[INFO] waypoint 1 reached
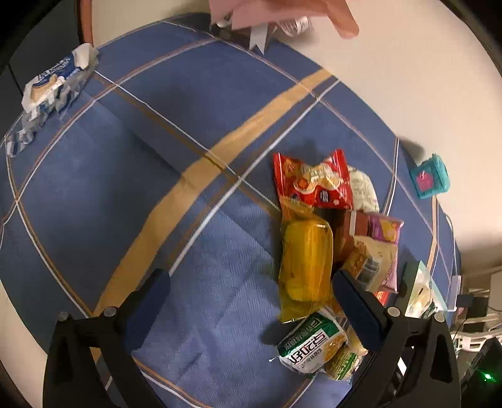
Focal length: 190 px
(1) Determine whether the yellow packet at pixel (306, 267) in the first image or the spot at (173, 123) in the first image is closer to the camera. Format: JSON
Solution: {"answer": "yellow packet at pixel (306, 267) in the first image"}
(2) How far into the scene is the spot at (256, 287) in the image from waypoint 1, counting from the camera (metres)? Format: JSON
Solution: {"answer_m": 0.167}
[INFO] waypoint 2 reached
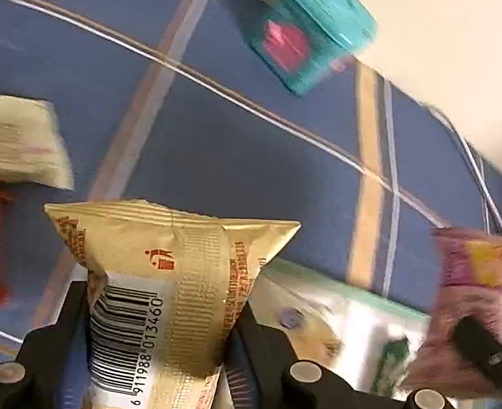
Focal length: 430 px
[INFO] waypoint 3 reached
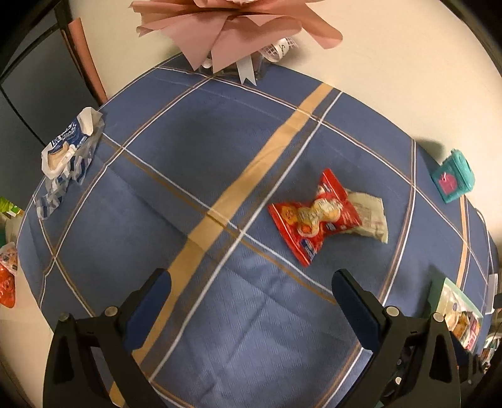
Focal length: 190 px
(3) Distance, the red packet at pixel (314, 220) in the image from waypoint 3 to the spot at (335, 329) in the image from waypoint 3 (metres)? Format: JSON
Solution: {"answer_m": 0.125}
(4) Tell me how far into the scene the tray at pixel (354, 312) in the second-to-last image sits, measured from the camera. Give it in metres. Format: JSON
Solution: {"answer_m": 0.300}
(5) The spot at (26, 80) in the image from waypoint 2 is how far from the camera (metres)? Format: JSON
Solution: {"answer_m": 0.237}
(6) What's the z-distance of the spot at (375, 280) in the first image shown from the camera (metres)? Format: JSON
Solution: {"answer_m": 0.145}
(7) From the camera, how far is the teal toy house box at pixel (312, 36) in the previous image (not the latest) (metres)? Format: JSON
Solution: {"answer_m": 0.317}
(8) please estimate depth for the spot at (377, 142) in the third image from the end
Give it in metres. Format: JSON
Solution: {"answer_m": 0.290}
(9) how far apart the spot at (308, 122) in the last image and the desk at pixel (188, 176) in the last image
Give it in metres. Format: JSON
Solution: {"answer_m": 0.198}
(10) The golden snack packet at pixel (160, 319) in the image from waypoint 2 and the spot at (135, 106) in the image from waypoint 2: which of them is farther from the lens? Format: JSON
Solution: {"answer": "spot at (135, 106) in the image from waypoint 2"}
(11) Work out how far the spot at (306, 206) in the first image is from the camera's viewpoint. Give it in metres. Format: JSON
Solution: {"answer_m": 0.176}
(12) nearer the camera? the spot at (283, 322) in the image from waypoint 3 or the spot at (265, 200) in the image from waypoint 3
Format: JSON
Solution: {"answer": "spot at (283, 322) in the image from waypoint 3"}
